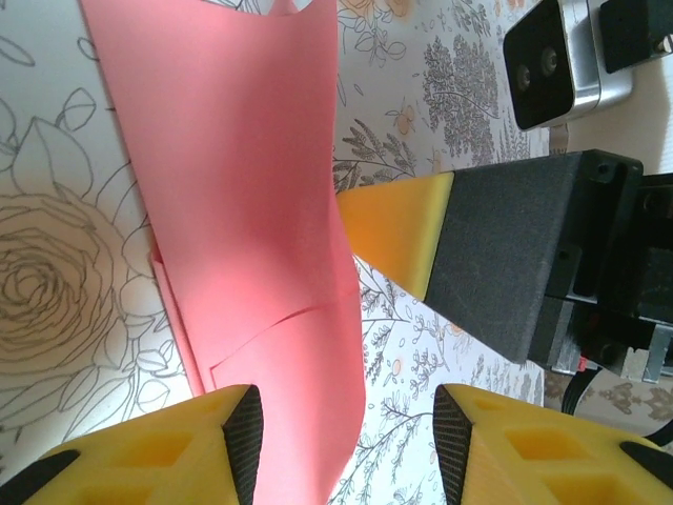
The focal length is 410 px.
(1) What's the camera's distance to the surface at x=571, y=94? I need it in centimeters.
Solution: It's 14 cm away.
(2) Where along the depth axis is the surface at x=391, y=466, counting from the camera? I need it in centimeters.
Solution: I'd say 22 cm.
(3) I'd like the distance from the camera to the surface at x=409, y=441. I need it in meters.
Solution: Looks like 0.24 m.
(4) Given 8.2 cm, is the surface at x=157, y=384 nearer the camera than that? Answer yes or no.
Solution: No.
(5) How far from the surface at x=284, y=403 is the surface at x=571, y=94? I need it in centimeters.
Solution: About 15 cm, straight-line.
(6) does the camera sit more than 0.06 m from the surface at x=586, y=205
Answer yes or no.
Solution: Yes.
